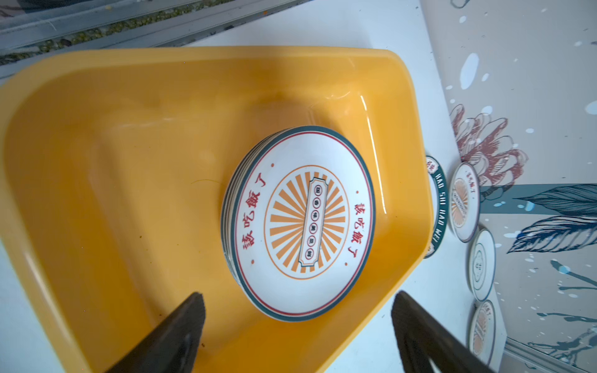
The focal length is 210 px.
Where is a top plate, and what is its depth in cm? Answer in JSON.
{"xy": [465, 202], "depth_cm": 52.8}
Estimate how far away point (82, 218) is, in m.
0.134
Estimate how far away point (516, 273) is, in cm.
62.1
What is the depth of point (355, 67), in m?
0.237
